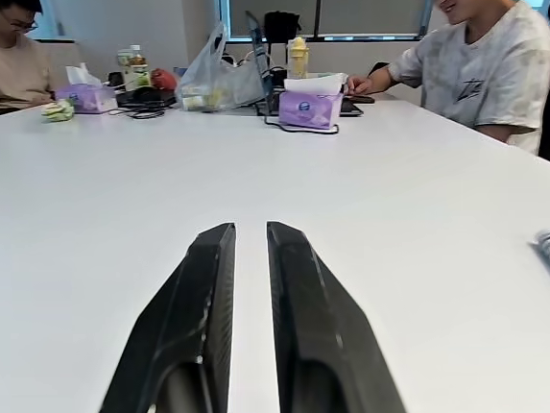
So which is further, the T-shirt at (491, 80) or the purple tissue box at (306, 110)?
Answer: The T-shirt, it's more distant.
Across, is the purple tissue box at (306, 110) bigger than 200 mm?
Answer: no
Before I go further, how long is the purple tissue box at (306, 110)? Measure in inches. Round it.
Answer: Estimated 5 in.
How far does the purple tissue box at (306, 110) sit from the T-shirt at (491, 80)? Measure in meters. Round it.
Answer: approx 0.56 m
